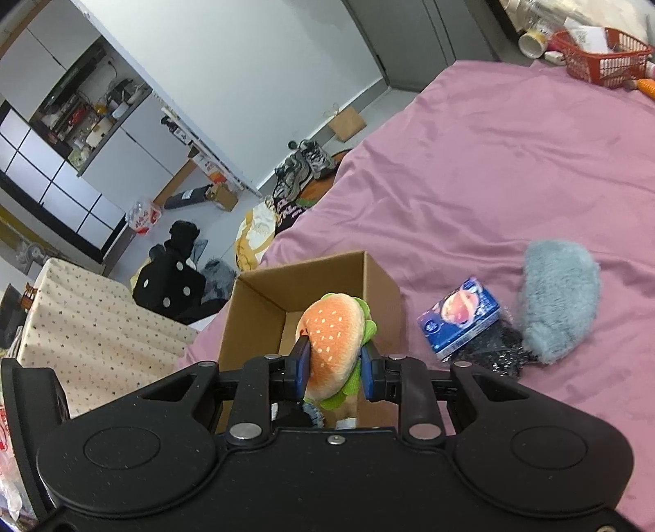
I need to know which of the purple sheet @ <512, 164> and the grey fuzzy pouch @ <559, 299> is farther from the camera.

purple sheet

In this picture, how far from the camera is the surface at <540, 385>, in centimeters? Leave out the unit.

19.4

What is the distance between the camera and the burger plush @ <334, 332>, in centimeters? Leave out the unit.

13.0

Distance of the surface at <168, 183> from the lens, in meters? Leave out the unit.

2.021

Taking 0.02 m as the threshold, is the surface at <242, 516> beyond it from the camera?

yes

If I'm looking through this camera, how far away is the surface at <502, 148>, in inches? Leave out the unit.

12.7

